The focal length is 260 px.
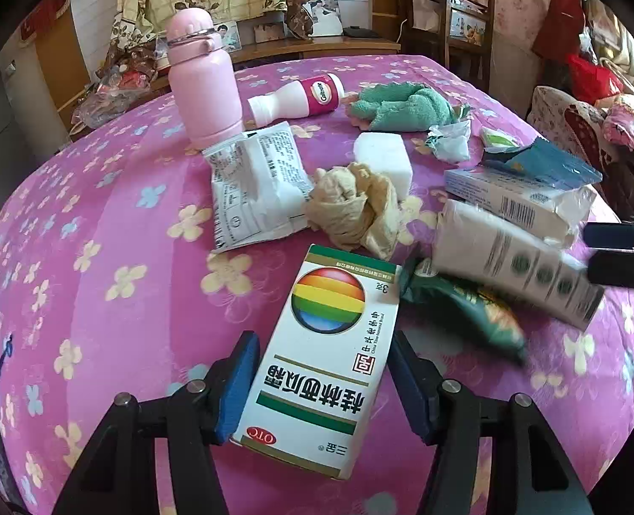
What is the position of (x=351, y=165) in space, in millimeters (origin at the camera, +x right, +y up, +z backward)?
(19, 52, -141)

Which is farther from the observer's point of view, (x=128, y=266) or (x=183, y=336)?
(x=128, y=266)

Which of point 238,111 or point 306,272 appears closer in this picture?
point 306,272

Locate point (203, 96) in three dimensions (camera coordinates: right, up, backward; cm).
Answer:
(-11.1, 15.9, -20.2)

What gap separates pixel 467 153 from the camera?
0.20m

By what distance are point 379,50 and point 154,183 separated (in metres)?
1.38

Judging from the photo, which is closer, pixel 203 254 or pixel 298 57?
pixel 203 254

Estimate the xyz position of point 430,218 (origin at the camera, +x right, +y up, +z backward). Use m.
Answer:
(0.084, 0.030, -0.179)

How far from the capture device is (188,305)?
0.15 m

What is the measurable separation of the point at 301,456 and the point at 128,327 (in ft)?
0.47

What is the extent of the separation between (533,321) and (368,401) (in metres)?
0.13

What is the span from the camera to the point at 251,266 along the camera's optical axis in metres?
0.16

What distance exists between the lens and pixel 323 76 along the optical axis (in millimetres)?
250

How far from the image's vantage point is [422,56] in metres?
0.53

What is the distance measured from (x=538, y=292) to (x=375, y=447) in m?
0.12

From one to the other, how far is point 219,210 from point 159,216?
75mm

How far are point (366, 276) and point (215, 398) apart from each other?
0.09 m

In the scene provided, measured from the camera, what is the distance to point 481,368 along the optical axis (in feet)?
0.38

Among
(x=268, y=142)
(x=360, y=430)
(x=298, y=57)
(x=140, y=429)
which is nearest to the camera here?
(x=140, y=429)

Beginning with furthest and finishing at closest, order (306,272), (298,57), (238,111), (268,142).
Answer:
(298,57) → (238,111) → (268,142) → (306,272)

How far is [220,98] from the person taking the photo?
0.21 metres

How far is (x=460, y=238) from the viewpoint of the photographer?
11.5 centimetres

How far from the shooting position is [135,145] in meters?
0.31
